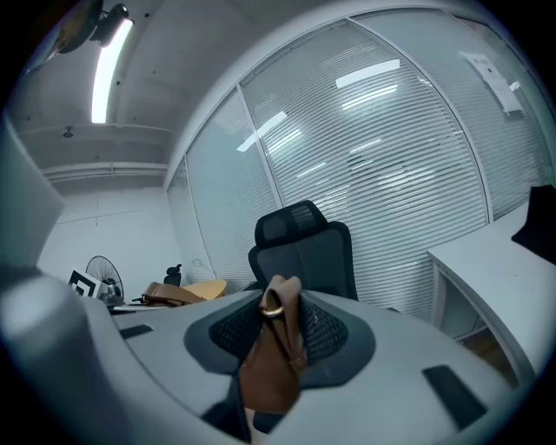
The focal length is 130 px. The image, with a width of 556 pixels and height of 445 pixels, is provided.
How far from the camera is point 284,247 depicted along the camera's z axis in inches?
26.19

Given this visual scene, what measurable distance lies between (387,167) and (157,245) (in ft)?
9.42

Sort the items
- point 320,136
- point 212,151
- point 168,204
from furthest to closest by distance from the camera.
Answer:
point 168,204
point 212,151
point 320,136

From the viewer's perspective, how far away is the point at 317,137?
1.973ft

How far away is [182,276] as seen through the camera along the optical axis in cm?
183.2

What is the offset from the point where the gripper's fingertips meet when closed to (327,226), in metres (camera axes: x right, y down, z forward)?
(0.234, -0.032, 0.486)

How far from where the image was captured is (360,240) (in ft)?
1.85

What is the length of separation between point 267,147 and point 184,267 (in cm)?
226.8

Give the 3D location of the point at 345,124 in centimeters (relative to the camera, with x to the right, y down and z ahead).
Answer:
(32.3, -47.8, 51.8)

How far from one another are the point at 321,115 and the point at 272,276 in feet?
2.96

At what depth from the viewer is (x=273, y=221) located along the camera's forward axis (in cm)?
67.0

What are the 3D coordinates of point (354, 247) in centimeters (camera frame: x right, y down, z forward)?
(36.7, 12.3, 58.3)

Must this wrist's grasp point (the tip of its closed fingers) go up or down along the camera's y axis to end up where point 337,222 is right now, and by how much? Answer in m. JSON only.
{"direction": "up", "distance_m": 0.048}

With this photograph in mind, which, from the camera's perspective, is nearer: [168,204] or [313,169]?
[313,169]

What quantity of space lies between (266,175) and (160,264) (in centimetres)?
228.7

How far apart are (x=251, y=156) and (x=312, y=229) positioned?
64.7 cm

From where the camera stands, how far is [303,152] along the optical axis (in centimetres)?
65.4

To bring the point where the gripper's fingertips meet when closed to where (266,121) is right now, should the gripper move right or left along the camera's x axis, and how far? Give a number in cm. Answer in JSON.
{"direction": "left", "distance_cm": 8.0}

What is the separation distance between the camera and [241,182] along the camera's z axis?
92.5 centimetres

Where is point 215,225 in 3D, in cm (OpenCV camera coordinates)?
(-59.8, 3.4, 116.4)

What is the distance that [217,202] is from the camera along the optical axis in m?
1.11

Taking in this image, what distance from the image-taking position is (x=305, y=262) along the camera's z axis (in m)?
0.62

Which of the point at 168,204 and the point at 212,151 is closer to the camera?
the point at 212,151

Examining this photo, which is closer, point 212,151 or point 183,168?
point 212,151

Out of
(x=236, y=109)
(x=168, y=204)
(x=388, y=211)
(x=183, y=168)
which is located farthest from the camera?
(x=168, y=204)

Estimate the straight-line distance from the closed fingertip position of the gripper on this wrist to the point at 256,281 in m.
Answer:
0.71

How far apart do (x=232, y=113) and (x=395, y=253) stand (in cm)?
148.9
